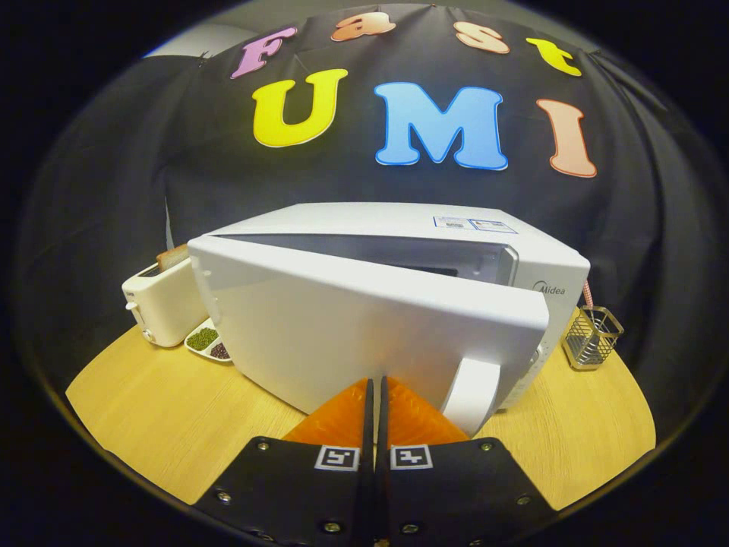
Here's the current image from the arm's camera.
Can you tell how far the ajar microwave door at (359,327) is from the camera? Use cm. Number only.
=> 13.7
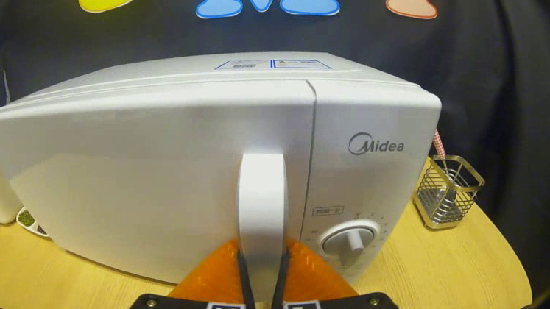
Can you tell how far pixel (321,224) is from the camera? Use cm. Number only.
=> 14.1
